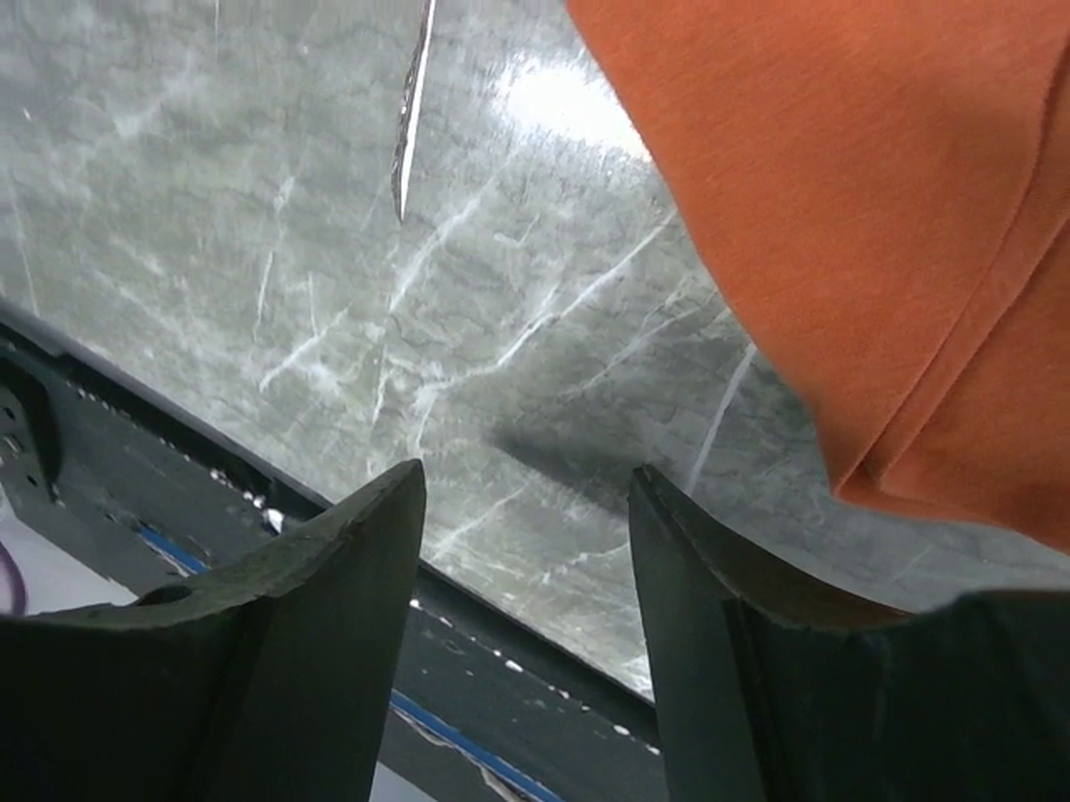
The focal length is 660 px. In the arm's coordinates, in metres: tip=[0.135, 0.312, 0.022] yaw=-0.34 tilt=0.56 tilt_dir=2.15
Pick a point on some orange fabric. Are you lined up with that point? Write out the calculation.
Orange fabric: at (863, 154)
Where the gripper would land: (548, 450)
Offset right in the image ≈ 0.054 m
Offset up in the image ≈ 0.074 m
Image right, in the arm's axes = (cos(yaw), sin(yaw)) = (cos(-0.34), sin(-0.34)) = (0.943, -0.333)
Image up, in the arm's axes = (-sin(yaw), cos(yaw)) = (0.333, 0.943)
Move = offset right · image right + offset up · image up = 0.054 · (0.943, -0.333) + 0.074 · (0.333, 0.943) = (0.076, 0.052) m
Goal = tip + move = (0.135, 0.312) + (0.076, 0.052) = (0.211, 0.364) m
Distance to move = √(0.076² + 0.052²) = 0.092 m
Lined up (within 0.02 m)? 0.092 ≥ 0.02, so no
